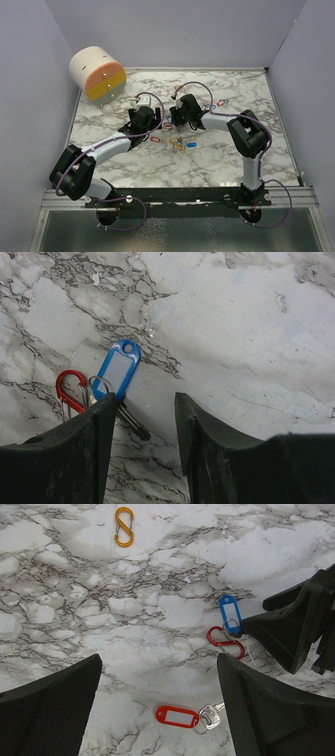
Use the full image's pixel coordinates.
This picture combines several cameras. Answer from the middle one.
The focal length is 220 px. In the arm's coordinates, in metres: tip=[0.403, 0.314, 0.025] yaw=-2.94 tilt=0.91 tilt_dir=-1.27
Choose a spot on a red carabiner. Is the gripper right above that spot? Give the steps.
Red carabiner: at (69, 394)
Going straight down, the gripper lands at: (146, 395)
Offset right in the picture: about -0.058 m
Offset up in the picture: about 0.001 m
Picture right, in the arm's axes = (cos(yaw), sin(yaw)) = (cos(-2.94), sin(-2.94)) = (-0.980, -0.200)
Picture up, in the arm's axes = (-sin(yaw), cos(yaw)) = (0.200, -0.980)
Move = offset right * picture right + offset up * picture up = -0.058 * (-0.980, -0.200) + 0.001 * (0.200, -0.980) = (0.057, 0.011) m
New position = tip + move = (0.403, 0.314) + (0.057, 0.011) = (0.460, 0.325) m
Length of the move = sqrt(0.057^2 + 0.011^2) = 0.058 m
Lined up (within 0.02 m)? 0.058 >= 0.02, so no
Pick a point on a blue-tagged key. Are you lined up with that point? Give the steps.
Blue-tagged key: at (119, 367)
Going straight down, the gripper lands at: (146, 395)
Offset right in the picture: about -0.019 m
Offset up in the picture: about 0.020 m
Picture right, in the arm's axes = (cos(yaw), sin(yaw)) = (cos(-2.94), sin(-2.94)) = (-0.980, -0.200)
Picture up, in the arm's axes = (-sin(yaw), cos(yaw)) = (0.200, -0.980)
Move = offset right * picture right + offset up * picture up = -0.019 * (-0.980, -0.200) + 0.020 * (0.200, -0.980) = (0.023, -0.016) m
New position = tip + move = (0.403, 0.314) + (0.023, -0.016) = (0.426, 0.298) m
Length of the move = sqrt(0.023^2 + (-0.016)^2) = 0.028 m
Lined up (within 0.02 m)? 0.028 >= 0.02, so no
